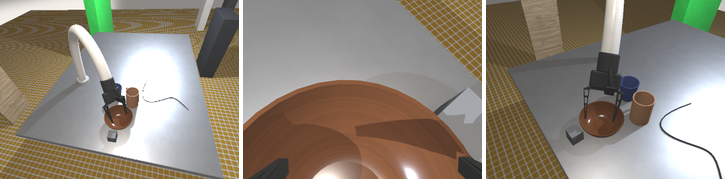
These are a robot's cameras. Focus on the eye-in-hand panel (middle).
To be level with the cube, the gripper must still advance 41 mm.
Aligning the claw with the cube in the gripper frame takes 77 mm to the right and 10 mm up.
